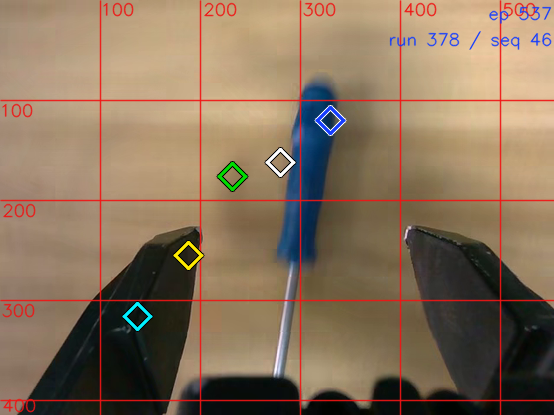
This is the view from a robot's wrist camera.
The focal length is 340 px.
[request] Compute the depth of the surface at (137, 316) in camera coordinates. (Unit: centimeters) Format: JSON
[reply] {"answer_cm": 6.3}
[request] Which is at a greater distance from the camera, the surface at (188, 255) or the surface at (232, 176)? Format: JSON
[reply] {"answer": "surface at (232, 176)"}
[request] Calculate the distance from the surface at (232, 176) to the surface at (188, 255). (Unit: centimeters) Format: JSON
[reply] {"answer_cm": 8.4}
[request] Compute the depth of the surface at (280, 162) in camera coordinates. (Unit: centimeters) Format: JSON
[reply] {"answer_cm": 17.1}
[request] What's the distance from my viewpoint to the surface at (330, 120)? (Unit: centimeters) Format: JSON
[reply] {"answer_cm": 15.6}
